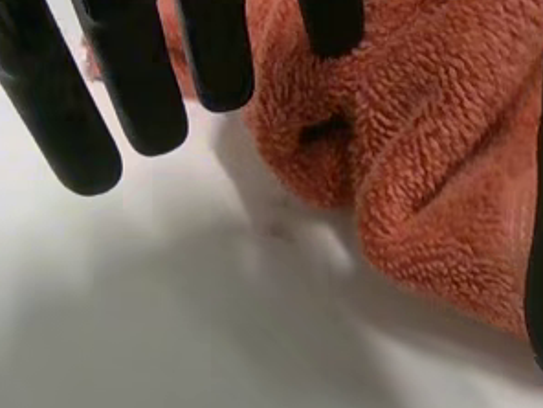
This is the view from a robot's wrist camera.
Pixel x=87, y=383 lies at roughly 0.254 m from the camera.
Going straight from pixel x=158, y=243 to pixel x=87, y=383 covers 0.071 m.
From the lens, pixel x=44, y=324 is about 0.273 m away.
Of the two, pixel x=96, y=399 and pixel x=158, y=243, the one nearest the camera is pixel x=96, y=399.
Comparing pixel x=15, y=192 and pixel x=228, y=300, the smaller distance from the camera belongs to pixel x=228, y=300.
